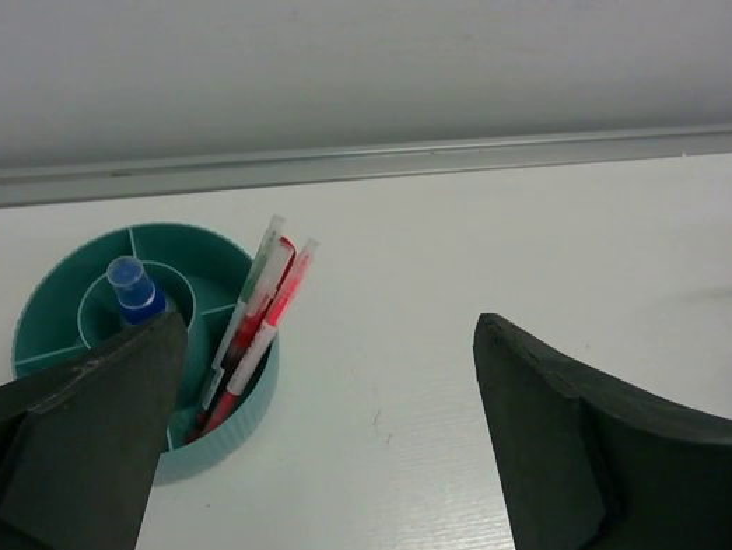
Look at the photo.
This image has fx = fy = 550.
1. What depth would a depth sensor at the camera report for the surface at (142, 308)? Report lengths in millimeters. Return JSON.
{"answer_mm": 274}
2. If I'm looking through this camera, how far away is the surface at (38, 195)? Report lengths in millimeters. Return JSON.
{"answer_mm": 477}
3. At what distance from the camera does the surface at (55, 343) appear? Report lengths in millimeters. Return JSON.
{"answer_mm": 336}
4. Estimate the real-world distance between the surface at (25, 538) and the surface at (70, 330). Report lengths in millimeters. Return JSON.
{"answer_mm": 304}
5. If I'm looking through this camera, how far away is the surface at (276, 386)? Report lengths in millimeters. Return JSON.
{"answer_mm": 396}
